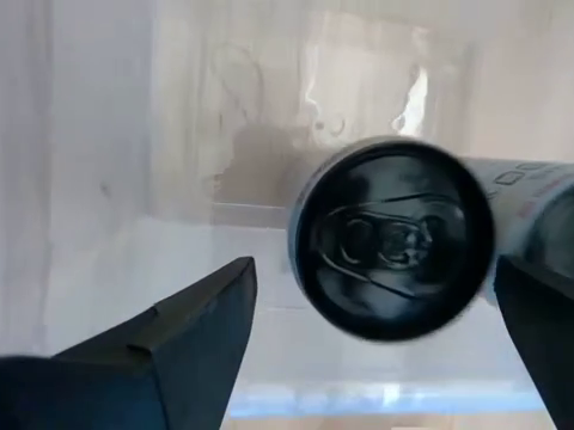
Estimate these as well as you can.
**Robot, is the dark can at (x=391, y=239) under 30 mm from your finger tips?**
Yes.

